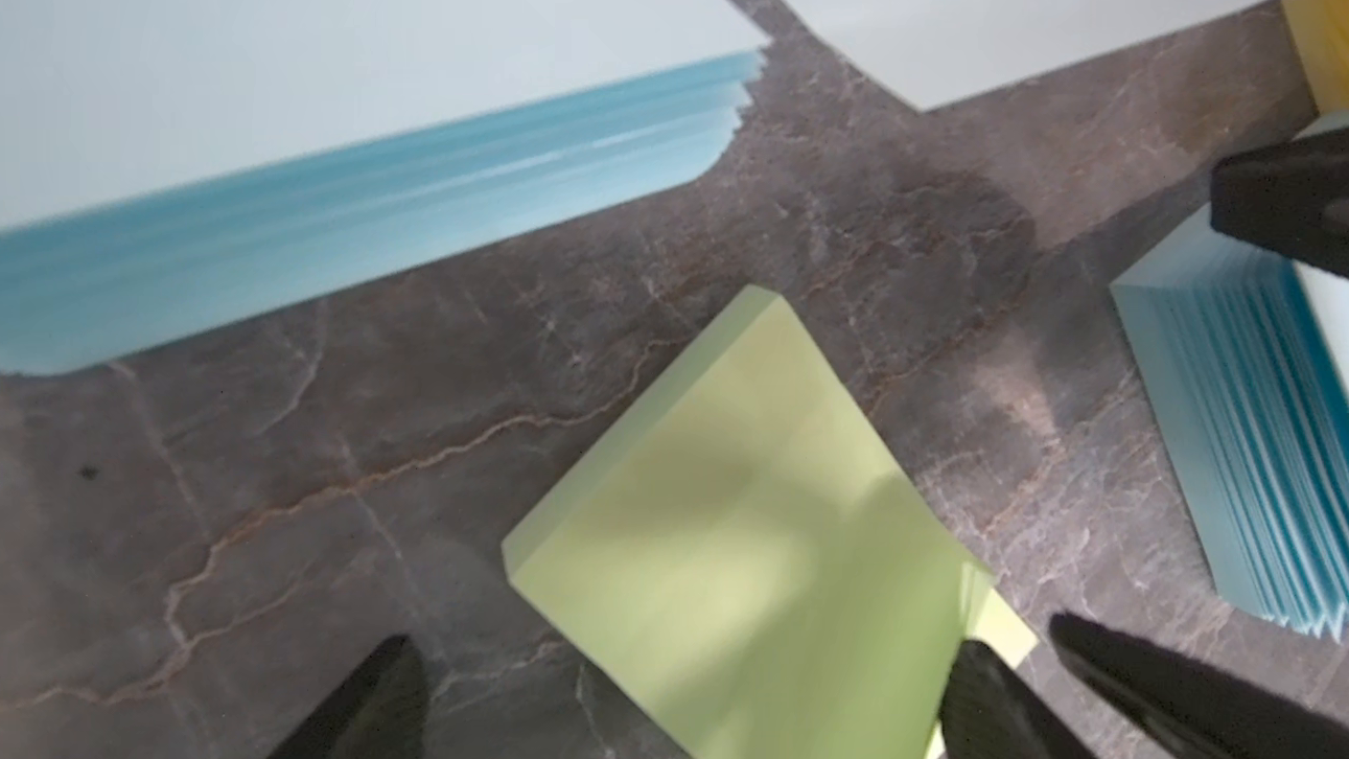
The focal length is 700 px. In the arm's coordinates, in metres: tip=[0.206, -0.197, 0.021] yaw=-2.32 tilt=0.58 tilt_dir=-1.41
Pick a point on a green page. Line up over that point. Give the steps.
Green page: at (735, 555)
Spot straight below the gripper: (659, 660)
Gap right in the image ≈ 0.012 m
Gap up in the image ≈ 0.012 m
Image right, in the arm's axes = (cos(yaw), sin(yaw)) = (cos(-2.32), sin(-2.32)) = (-0.681, -0.732)
Image up, in the arm's axes = (-sin(yaw), cos(yaw)) = (0.732, -0.681)
Move = gap right × image right + gap up × image up = 0.012 × (-0.681, -0.732) + 0.012 × (0.732, -0.681) = (0.001, -0.017) m
Goal = tip + move = (0.206, -0.197) + (0.001, -0.017) = (0.207, -0.214) m
Length of the move = √(0.001² + (-0.017)²) = 0.017 m
Lined up already (within 0.02 m)? 0.017 < 0.02, so yes
